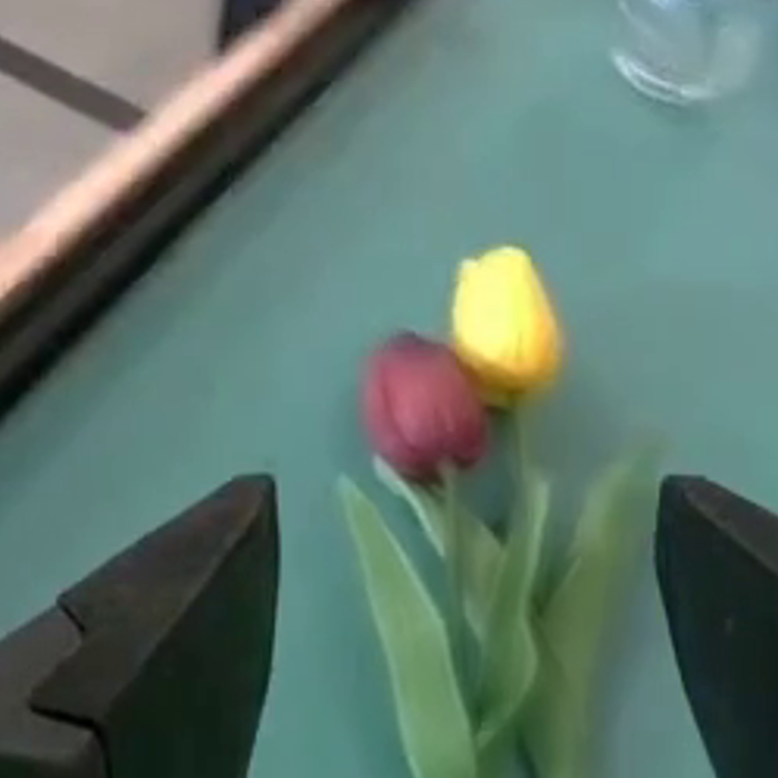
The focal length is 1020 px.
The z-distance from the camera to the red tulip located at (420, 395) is 28.5 centimetres.
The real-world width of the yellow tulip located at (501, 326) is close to 3.3 centimetres.
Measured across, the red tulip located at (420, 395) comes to 3.4 centimetres.
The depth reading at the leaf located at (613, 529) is 28.9 centimetres.
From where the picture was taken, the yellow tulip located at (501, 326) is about 30.5 centimetres away.
